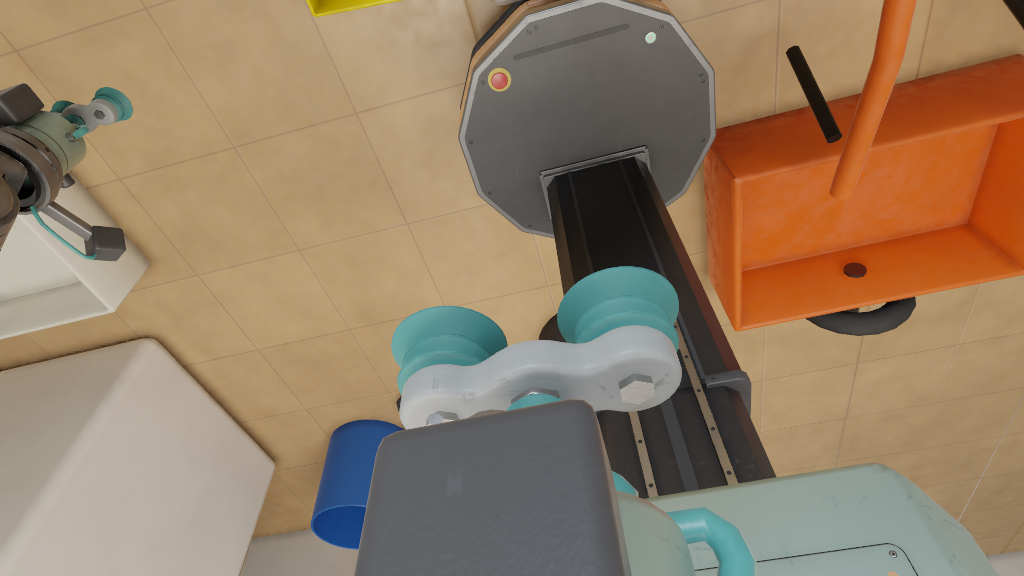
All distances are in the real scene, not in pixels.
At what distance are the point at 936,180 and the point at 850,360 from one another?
2.557 feet

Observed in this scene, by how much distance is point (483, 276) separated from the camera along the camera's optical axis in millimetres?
1775

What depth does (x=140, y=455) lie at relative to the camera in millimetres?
1719

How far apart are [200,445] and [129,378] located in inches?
14.45

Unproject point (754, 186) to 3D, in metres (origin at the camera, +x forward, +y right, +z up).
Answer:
(1.565, 0.686, 0.287)

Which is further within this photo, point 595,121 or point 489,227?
point 489,227

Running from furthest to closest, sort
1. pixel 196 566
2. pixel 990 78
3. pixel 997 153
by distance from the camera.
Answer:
pixel 196 566 → pixel 997 153 → pixel 990 78

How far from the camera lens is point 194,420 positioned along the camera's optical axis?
1.968m

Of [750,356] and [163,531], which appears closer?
[163,531]

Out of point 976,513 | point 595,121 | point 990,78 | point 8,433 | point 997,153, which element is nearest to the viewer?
point 595,121

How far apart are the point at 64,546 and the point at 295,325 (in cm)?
82.3

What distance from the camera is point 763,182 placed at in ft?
5.110

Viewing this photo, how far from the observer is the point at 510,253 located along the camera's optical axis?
172.0 centimetres

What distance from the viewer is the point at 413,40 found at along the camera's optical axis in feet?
4.304

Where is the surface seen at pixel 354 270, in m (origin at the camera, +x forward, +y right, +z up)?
(1.744, -0.496, 0.055)

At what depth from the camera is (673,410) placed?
71.9 cm

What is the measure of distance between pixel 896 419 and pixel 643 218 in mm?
2011

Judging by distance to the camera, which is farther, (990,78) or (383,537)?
(990,78)

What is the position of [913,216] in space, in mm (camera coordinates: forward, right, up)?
(1647, 1195, 213)

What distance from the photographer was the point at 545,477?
67mm

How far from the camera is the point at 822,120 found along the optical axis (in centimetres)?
113.7

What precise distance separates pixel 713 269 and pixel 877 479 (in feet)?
4.450

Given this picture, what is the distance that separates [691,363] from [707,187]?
928 millimetres
